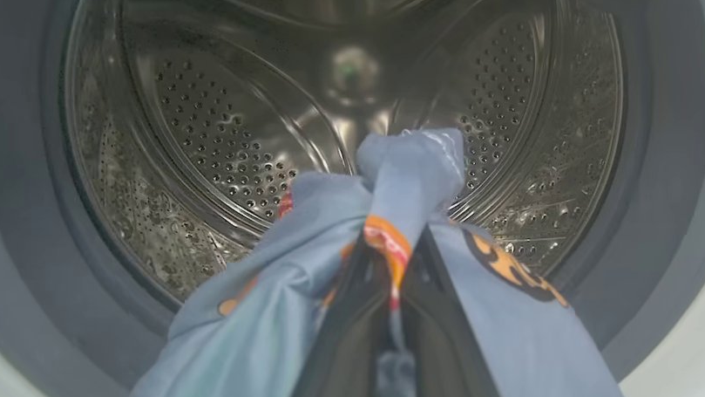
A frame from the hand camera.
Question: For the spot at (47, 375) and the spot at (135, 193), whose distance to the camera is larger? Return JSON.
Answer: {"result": "spot at (135, 193)"}

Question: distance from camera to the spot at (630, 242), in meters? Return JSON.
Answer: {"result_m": 0.207}

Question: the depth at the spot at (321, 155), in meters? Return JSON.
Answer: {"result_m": 0.515}

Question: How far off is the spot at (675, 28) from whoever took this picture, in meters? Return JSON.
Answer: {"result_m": 0.152}

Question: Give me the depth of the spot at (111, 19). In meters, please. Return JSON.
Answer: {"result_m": 0.435}

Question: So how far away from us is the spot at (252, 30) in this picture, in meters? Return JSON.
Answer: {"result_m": 0.464}

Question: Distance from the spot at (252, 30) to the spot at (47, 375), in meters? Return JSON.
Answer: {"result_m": 0.371}

